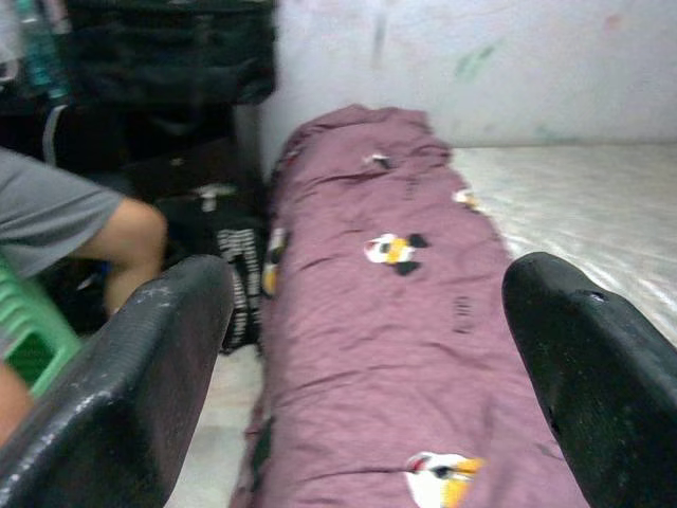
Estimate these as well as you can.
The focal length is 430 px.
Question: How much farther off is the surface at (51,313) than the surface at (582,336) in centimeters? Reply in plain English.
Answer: My estimate is 72.1 cm.

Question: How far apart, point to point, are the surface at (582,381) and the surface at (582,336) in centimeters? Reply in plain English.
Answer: approx 0.8 cm

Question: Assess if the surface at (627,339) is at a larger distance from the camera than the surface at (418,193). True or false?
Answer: False

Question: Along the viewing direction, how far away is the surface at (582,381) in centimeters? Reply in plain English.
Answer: 7.1 cm.

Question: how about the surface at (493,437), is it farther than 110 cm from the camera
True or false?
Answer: False

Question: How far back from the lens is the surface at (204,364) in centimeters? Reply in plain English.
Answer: Its depth is about 8.7 cm.

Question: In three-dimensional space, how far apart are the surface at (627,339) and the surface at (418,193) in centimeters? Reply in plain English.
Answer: The distance is about 101.4 cm.

